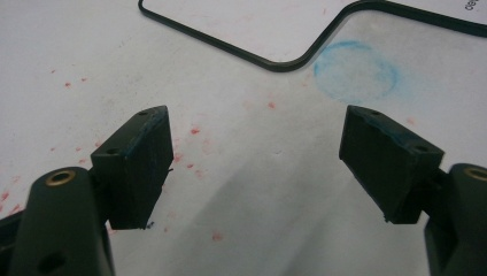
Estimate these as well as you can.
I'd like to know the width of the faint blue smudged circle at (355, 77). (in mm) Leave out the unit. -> 46
